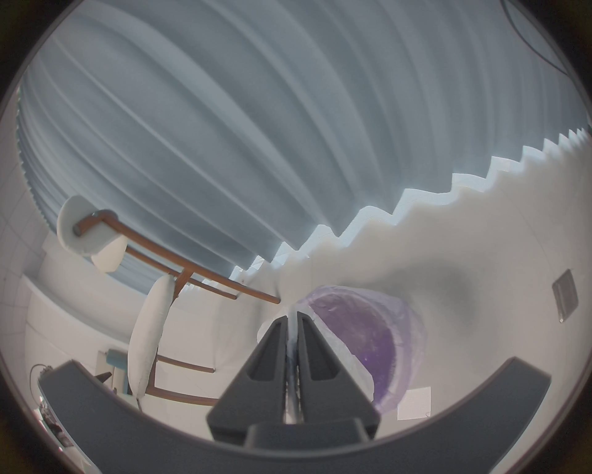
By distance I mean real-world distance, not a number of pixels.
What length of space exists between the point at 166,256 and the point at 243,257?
45.8cm

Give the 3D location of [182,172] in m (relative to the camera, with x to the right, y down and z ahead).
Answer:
(-0.391, -0.223, 0.454)

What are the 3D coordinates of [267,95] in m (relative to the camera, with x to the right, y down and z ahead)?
(-0.066, -0.330, 0.290)

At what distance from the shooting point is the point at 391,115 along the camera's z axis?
1.031ft

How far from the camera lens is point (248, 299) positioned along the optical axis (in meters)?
0.764

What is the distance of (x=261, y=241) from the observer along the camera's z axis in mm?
698

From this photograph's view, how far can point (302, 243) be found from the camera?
0.680 metres

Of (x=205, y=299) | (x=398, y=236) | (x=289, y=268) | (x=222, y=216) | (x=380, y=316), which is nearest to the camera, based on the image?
(x=380, y=316)

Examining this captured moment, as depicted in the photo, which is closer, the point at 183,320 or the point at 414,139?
the point at 414,139

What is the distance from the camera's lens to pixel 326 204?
0.502 metres

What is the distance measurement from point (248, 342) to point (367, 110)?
91.0 cm

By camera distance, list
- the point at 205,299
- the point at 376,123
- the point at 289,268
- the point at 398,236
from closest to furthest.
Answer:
the point at 376,123, the point at 398,236, the point at 289,268, the point at 205,299

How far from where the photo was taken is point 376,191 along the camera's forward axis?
48.0cm

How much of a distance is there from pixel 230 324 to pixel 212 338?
0.199 m

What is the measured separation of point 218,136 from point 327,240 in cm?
54.0

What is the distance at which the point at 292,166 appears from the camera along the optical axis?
38.3cm

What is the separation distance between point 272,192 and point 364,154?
0.310 meters

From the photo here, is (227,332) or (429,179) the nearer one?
(429,179)

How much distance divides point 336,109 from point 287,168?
18.9 cm

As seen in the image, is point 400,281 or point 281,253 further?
point 281,253

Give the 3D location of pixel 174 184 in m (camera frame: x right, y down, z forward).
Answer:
(-0.420, -0.184, 0.452)

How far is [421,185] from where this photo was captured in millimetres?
445

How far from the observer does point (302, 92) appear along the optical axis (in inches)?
11.93
